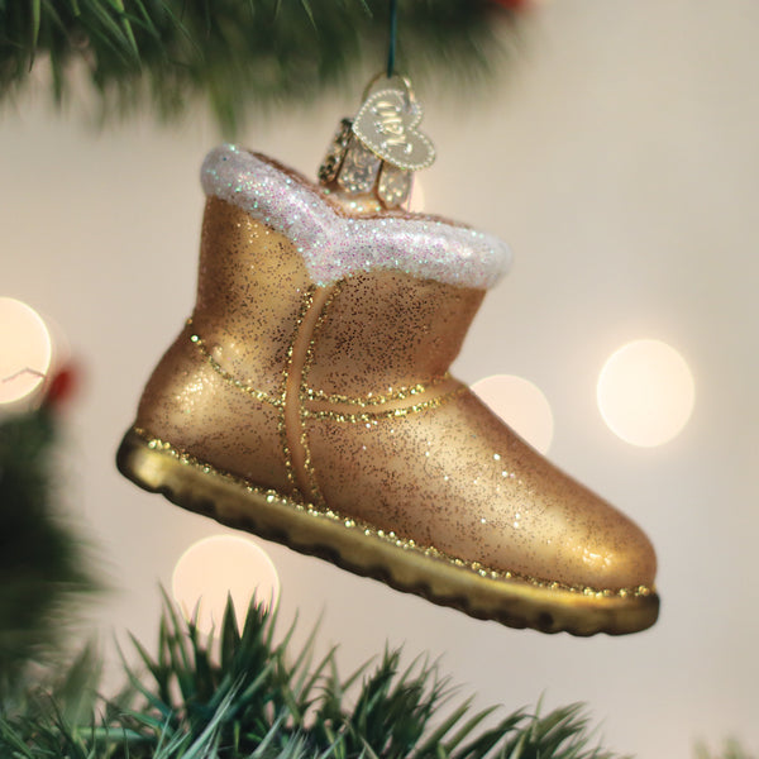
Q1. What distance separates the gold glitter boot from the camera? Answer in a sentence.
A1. It's 17.1 centimetres away.

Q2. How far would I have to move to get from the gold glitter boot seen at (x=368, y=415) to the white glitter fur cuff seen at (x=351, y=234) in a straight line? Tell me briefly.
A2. Straight line: 2.8 centimetres.

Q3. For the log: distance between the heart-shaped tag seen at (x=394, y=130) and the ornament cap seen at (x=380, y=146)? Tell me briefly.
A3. Close to 0.4 centimetres.

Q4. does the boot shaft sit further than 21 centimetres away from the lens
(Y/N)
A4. N

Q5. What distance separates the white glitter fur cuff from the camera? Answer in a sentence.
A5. Its depth is about 16.4 centimetres.

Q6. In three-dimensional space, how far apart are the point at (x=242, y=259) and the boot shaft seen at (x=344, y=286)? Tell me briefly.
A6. About 1.6 centimetres.

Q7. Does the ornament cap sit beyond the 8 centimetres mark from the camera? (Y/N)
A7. Y

